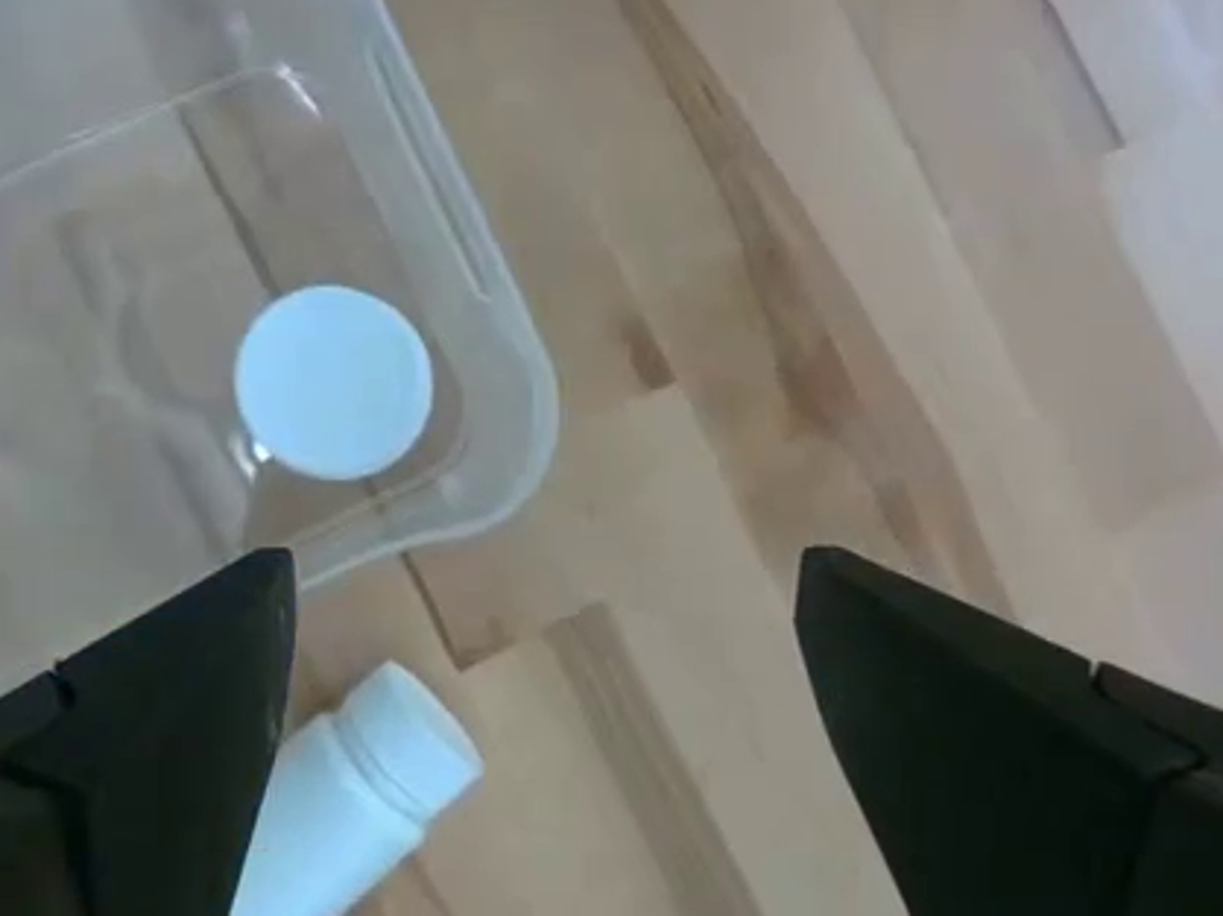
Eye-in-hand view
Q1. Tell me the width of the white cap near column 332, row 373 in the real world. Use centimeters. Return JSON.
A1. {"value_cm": 3.7}

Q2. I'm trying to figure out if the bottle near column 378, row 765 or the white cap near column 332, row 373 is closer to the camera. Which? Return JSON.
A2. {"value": "white cap"}

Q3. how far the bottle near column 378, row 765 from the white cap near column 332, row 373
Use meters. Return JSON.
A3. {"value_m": 0.095}

